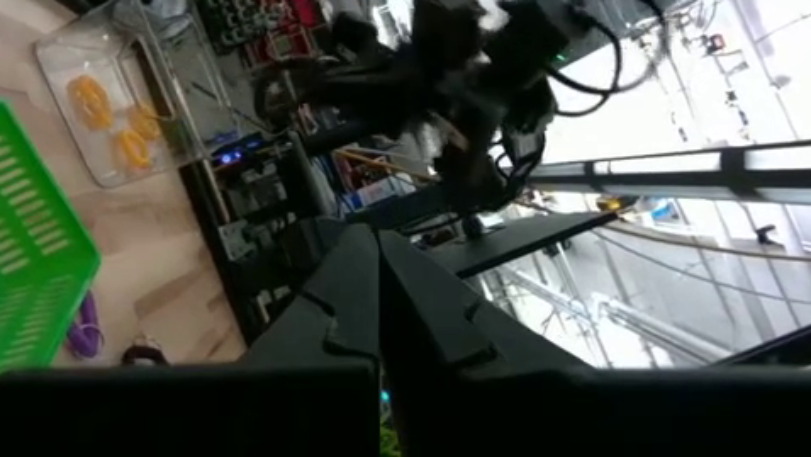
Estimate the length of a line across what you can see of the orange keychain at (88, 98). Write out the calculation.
Real size ≈ 5.6 cm
Endpoints: (78, 77), (103, 127)
Apparent size = √((103 - 78)² + (127 - 77)²) = 56 px
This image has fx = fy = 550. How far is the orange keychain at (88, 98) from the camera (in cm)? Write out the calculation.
Depth = focal length · real size / apparent size = 550 · 5.6 / 56 = 55.0 cm
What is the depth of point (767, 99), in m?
2.473
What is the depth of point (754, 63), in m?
2.493
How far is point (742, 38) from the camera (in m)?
2.525
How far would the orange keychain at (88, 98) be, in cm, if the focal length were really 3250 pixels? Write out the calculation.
Depth = focal length · real size / apparent size = 3250 · 5.6 / 56 = 325.0 cm
